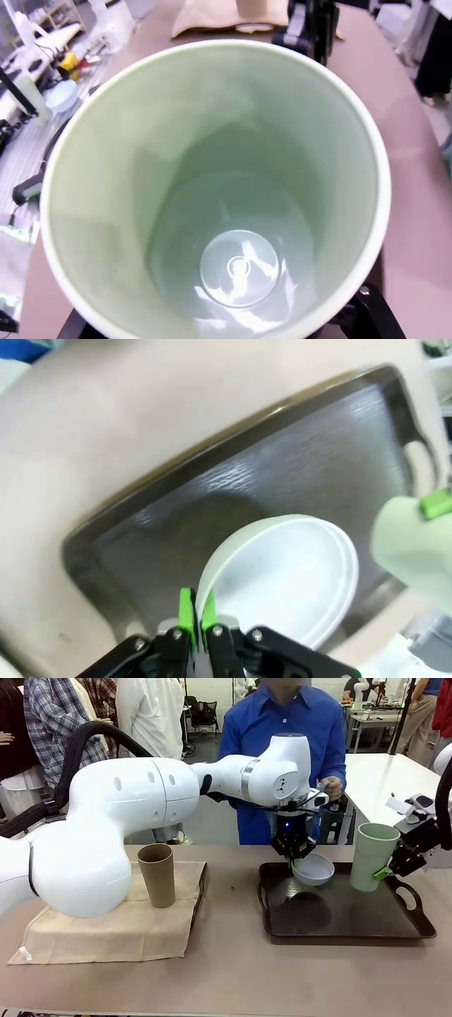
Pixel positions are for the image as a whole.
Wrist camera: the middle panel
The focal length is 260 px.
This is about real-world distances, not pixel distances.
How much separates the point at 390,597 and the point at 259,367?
0.324 m

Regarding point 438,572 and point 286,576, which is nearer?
point 438,572

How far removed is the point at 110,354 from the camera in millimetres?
174

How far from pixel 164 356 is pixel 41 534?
19.3 centimetres

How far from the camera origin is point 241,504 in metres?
0.227

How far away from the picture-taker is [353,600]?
293 mm

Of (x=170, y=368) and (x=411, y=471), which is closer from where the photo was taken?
(x=170, y=368)

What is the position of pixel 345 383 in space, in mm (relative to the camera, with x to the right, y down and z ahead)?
(117, -120, 197)

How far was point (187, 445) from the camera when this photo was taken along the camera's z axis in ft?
0.685

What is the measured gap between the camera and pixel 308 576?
18.5cm

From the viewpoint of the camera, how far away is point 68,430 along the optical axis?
18.3 centimetres

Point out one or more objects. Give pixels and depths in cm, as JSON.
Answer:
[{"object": "white bowl", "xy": [290, 579], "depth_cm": 18.7}]

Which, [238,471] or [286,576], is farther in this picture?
[238,471]

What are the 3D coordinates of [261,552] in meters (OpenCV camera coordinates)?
(0.029, 0.027, 0.174)

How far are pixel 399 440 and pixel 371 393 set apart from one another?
0.071m

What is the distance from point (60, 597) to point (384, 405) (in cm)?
41.0

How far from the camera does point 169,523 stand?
218mm

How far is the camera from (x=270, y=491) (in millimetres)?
230
